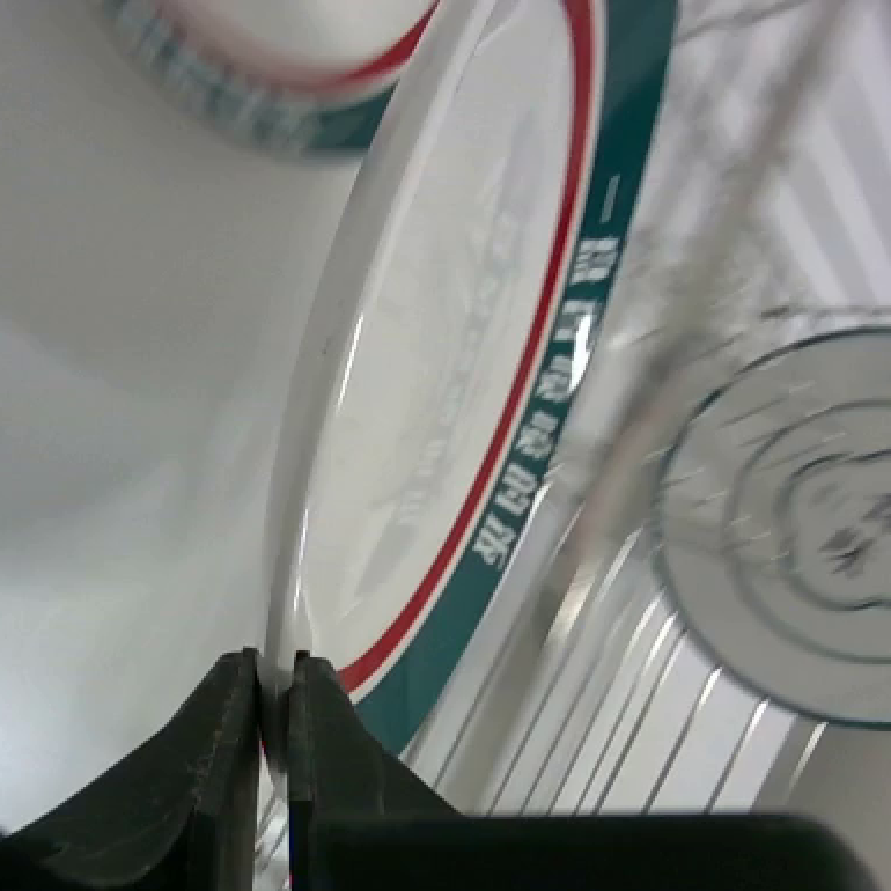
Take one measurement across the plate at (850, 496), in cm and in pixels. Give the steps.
Physical size ~ 19.2 cm
Opposite edges: (851, 332), (851, 723)
Size in pixels = 723 - 332 = 391 px
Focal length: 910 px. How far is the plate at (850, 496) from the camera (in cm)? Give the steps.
Distance from the camera = focal length * physical size / size in pixels = 910 * 19.2 / 391 = 44.7 cm
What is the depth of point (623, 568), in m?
0.509
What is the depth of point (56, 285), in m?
0.247
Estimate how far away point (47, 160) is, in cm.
23.4
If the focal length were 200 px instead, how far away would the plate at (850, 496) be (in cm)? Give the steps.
Distance from the camera = focal length * physical size / size in pixels = 200 * 19.2 / 391 = 9.8 cm
